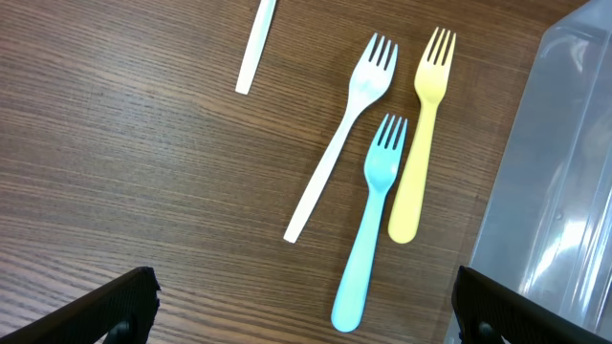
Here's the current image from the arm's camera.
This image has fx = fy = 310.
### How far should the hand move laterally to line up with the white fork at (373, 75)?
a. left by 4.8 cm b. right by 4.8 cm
b. right by 4.8 cm

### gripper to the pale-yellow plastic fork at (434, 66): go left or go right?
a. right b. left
a. right

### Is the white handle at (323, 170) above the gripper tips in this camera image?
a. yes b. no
a. yes

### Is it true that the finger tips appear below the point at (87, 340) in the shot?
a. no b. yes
a. no

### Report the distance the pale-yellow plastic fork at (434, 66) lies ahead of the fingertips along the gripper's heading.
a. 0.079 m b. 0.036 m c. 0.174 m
c. 0.174 m

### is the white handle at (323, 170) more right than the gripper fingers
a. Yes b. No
a. Yes

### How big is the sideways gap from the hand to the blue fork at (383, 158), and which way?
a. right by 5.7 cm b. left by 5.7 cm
a. right by 5.7 cm

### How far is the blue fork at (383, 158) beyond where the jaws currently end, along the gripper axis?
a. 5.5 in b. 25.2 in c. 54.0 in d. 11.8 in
a. 5.5 in

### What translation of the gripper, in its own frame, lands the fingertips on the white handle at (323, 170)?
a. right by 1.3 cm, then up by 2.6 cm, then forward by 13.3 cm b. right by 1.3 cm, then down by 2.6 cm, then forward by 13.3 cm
b. right by 1.3 cm, then down by 2.6 cm, then forward by 13.3 cm

